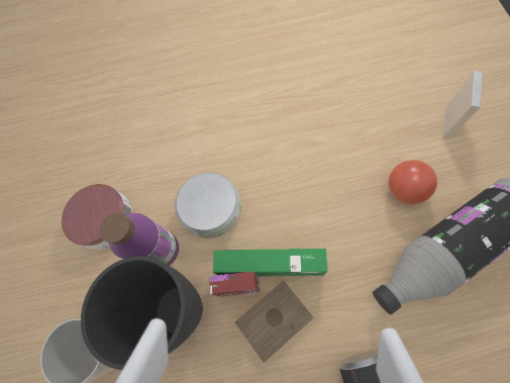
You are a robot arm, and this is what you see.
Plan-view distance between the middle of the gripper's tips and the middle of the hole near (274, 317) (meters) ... 0.010
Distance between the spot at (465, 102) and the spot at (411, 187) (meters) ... 0.134
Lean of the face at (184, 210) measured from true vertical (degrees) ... 89
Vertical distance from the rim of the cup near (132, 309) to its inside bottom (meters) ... 0.130
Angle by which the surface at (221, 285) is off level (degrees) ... 0
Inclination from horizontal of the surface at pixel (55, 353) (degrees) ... 88
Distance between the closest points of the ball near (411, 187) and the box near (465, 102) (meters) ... 0.070
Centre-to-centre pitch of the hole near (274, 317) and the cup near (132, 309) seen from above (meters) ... 0.120
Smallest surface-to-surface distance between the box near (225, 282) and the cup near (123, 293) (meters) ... 0.013
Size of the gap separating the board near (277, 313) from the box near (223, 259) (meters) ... 0.006
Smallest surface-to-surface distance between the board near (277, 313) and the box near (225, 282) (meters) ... 0.008
